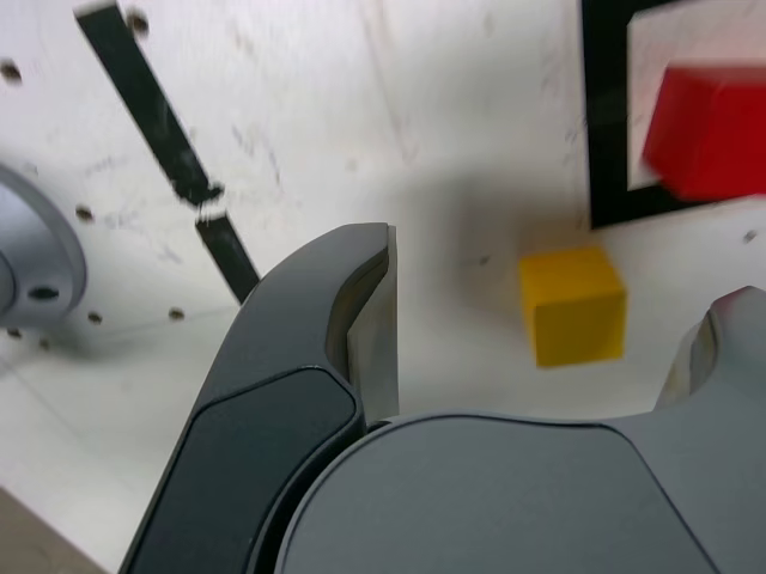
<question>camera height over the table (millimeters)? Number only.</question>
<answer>206</answer>
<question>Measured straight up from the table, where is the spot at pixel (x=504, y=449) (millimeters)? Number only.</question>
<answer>168</answer>
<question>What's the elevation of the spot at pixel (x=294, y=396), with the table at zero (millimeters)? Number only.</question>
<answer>157</answer>
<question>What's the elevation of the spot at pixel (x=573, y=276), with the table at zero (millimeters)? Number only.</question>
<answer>22</answer>
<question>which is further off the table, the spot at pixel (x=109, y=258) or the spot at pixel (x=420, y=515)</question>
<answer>spot at pixel (x=420, y=515)</answer>
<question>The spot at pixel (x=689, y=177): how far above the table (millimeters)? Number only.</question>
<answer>38</answer>
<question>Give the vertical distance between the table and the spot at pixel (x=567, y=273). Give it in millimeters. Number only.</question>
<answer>19</answer>
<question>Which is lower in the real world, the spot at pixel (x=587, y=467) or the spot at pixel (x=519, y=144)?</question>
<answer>spot at pixel (x=519, y=144)</answer>
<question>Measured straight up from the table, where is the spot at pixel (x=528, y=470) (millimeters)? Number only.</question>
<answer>171</answer>
